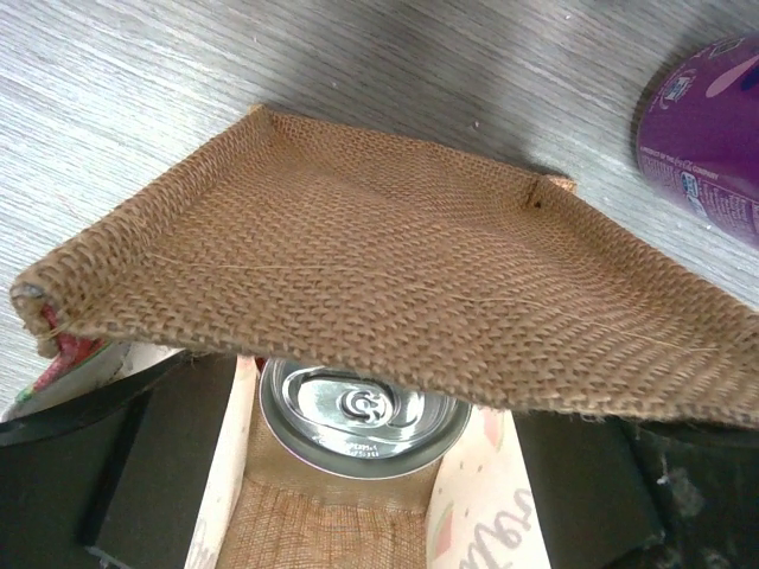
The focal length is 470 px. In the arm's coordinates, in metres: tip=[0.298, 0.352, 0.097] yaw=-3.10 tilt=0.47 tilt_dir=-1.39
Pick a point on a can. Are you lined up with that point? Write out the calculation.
Can: at (374, 474)
Where the gripper would land: (366, 345)
Offset right in the picture ~ 0.005 m
Offset up in the picture ~ -0.022 m
Picture right, in the arm's axes = (cos(yaw), sin(yaw)) = (cos(-3.10), sin(-3.10)) = (-0.999, -0.042)
Picture up, in the arm's axes = (-sin(yaw), cos(yaw)) = (0.042, -0.999)
Move = offset right * picture right + offset up * picture up = 0.005 * (-0.999, -0.042) + (-0.022) * (0.042, -0.999) = (-0.006, 0.022) m
New position = tip + move = (0.298, 0.352) + (-0.006, 0.022) = (0.292, 0.374) m
Length of the move = sqrt((-0.006)**2 + 0.022**2) = 0.023 m
Lined up (within 0.02 m)? 0.023 >= 0.02, so no
